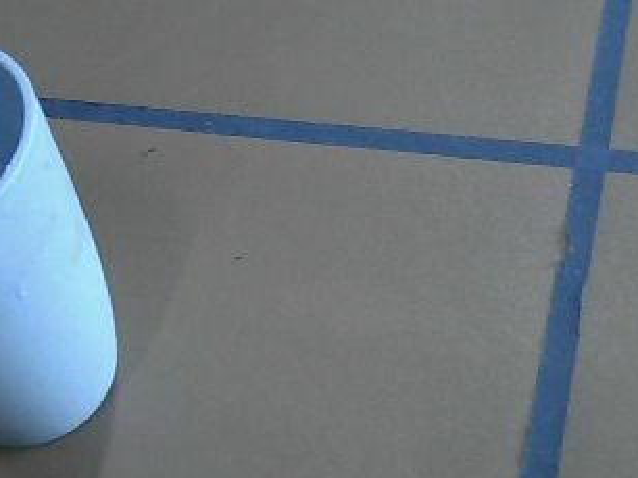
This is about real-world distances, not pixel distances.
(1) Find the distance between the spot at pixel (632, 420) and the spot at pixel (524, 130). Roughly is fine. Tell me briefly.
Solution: Straight line: 0.12 metres.
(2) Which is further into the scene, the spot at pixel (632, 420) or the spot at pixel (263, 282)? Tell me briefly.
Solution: The spot at pixel (263, 282).
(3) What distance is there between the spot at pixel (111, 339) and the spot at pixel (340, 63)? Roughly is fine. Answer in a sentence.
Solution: They're about 0.15 metres apart.
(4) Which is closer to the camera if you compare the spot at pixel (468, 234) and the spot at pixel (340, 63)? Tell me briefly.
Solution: the spot at pixel (468, 234)
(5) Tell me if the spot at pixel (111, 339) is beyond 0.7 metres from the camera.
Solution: No.
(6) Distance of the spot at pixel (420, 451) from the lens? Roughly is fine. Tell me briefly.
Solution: Somewhere near 0.28 metres.
